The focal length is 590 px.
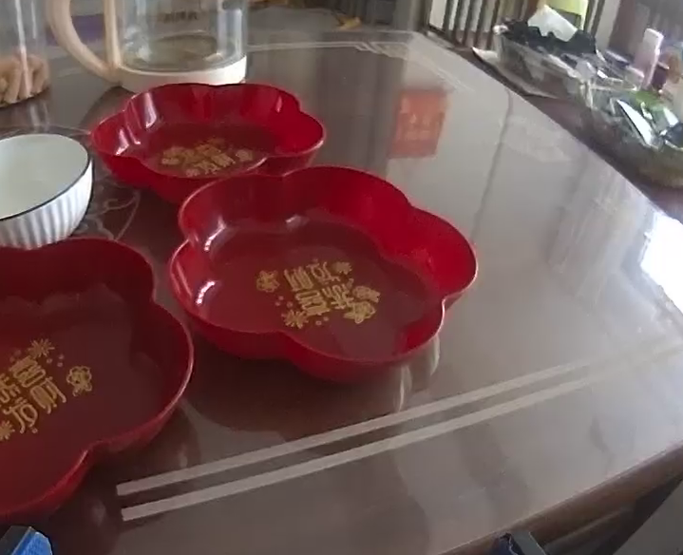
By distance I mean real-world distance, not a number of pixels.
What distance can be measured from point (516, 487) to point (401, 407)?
7.4cm

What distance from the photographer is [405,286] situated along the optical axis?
0.368m

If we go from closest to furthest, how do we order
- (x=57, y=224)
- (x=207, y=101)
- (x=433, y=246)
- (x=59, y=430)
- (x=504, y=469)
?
(x=59, y=430)
(x=504, y=469)
(x=57, y=224)
(x=433, y=246)
(x=207, y=101)

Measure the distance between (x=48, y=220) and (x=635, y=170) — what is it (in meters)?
0.726

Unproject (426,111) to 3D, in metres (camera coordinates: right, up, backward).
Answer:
(0.094, 0.180, -0.614)

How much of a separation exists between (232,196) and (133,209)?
8.6 cm

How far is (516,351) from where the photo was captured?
34.9 centimetres

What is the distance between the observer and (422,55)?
30.49 inches

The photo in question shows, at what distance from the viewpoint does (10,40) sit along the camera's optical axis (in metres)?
0.513

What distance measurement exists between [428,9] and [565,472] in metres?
2.510

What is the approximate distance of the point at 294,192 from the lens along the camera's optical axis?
397 mm

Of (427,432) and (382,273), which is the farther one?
(382,273)

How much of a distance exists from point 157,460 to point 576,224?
389 millimetres

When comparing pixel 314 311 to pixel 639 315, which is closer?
pixel 314 311

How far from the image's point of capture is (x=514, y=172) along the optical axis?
1.749 feet

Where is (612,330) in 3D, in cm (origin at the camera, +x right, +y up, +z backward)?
(19.0, -3.0, -37.9)

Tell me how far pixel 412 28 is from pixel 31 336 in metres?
2.564

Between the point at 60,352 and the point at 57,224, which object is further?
the point at 57,224

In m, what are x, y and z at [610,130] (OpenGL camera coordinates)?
(0.381, 0.217, -0.752)

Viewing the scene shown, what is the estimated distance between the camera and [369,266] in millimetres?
379

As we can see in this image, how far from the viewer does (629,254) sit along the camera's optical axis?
1.512 feet

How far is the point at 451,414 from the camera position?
0.997 feet

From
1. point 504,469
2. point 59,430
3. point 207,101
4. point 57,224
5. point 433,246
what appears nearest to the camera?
point 59,430
